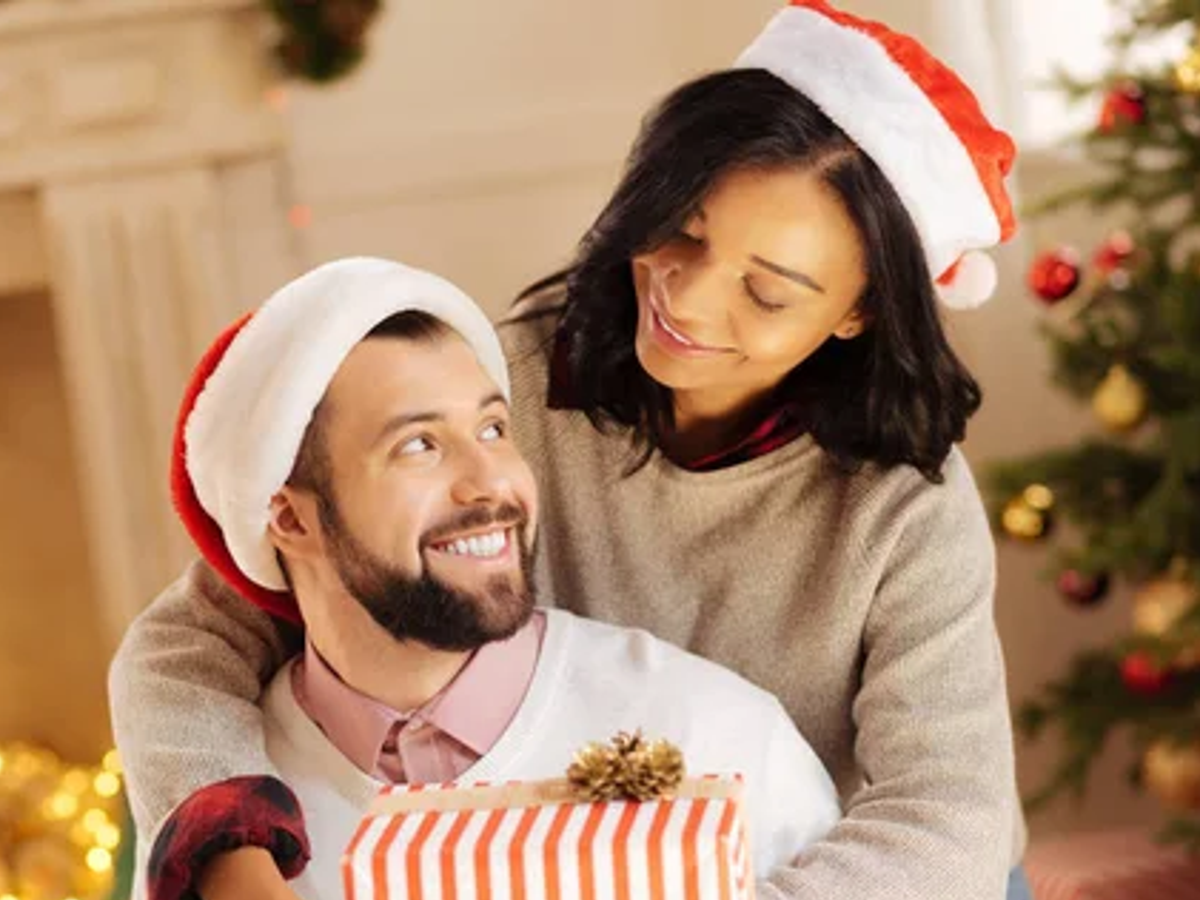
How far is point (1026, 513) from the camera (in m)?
3.332
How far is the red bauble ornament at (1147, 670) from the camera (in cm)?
323.0
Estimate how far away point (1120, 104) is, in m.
3.131
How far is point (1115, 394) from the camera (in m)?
3.203
